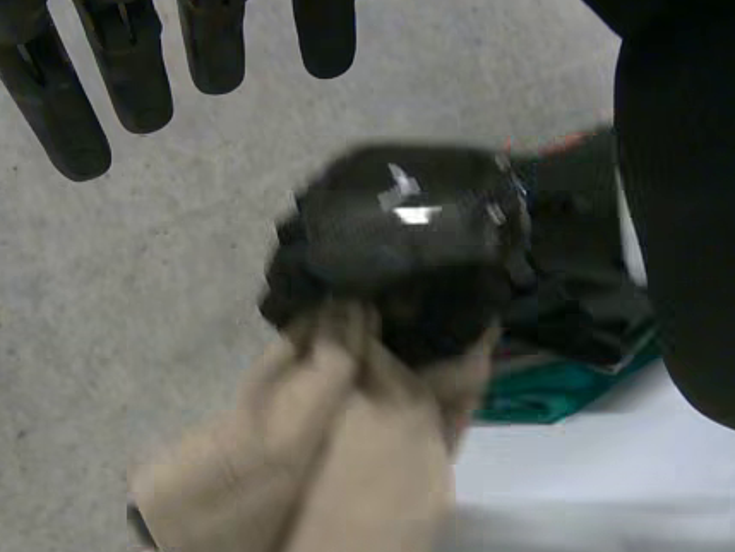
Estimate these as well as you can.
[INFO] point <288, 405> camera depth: 283 mm
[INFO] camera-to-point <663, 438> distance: 475 mm
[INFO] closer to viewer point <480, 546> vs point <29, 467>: Point <480, 546>
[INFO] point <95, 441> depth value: 661 mm
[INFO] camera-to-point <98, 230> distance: 712 mm
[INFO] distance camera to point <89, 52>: 746 mm
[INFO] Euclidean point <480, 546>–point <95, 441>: 419 mm
